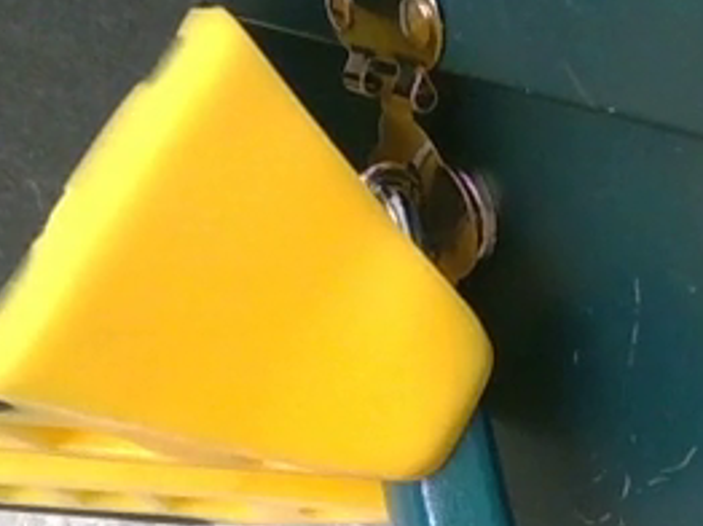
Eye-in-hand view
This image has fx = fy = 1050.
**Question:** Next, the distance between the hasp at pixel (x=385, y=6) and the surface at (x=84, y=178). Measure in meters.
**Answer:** 0.037

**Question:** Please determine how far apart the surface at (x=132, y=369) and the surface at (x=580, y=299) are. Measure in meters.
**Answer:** 0.042

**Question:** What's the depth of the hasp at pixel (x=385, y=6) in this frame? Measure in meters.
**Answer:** 0.105

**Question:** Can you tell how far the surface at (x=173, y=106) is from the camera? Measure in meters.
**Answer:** 0.084

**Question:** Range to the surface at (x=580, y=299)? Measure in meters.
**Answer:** 0.099

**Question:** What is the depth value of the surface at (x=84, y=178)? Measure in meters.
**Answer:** 0.083

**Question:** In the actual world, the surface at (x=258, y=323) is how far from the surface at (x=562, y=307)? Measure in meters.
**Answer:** 0.032

